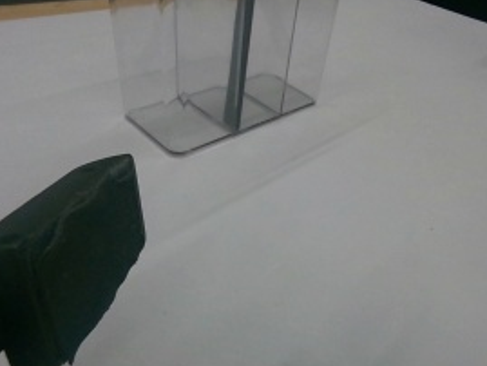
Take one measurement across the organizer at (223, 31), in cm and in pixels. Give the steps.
True size ≈ 13.2 cm
Edges: (118, 62), (324, 62)
Size in the image = 324 - 118 = 206 px
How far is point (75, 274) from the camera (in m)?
0.064
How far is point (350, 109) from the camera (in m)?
0.302
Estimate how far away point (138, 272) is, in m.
0.159
